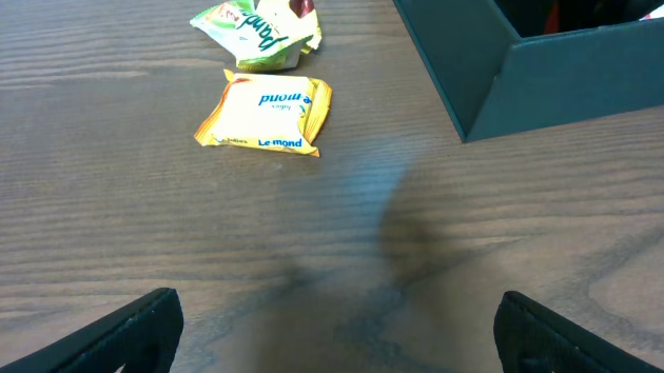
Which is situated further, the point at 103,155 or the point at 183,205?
the point at 103,155

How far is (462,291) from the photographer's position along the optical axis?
0.591ft

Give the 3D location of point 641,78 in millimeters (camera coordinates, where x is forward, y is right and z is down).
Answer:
(204, 188, -66)

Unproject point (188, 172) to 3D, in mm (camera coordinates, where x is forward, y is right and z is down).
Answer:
(226, -95, -9)

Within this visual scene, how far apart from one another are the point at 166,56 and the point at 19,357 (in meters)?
0.23

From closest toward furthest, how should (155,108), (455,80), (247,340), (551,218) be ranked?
(247,340) → (551,218) → (455,80) → (155,108)

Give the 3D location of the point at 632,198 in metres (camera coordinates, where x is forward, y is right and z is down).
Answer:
(0.203, 0.182, 0.007)

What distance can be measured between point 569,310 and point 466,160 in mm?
101

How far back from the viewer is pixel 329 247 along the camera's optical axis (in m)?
0.20

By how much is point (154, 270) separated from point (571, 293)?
0.23 metres

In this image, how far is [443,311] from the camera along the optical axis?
0.576 feet

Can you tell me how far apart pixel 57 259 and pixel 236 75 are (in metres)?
0.16

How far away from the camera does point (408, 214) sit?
0.671 ft

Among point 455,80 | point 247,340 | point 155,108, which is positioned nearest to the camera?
point 247,340

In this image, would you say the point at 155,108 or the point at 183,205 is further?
the point at 155,108

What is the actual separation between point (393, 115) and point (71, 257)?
0.727 ft

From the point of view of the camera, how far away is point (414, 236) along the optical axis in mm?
197

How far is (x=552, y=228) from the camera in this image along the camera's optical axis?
0.20 metres

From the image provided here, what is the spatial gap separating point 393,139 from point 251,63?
0.365 ft

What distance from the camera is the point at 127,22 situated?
0.31m

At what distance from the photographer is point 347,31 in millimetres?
294

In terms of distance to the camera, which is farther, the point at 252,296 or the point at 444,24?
the point at 444,24

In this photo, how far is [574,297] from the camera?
176mm
